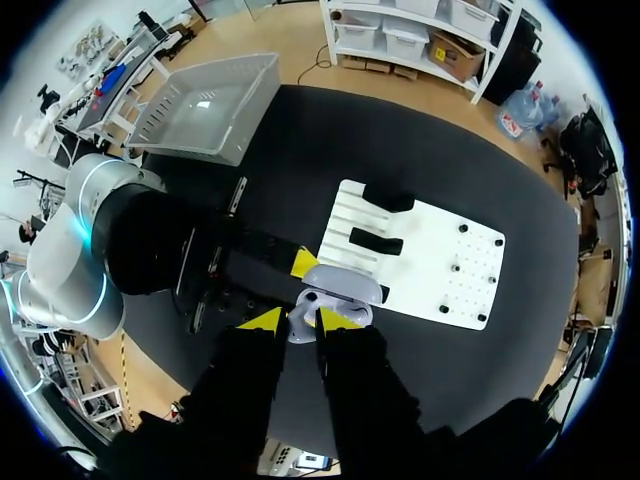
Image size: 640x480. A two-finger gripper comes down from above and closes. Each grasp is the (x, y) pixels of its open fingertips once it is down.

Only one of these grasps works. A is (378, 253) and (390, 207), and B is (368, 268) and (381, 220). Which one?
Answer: B

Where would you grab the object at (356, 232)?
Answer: [[369, 258], [377, 228]]

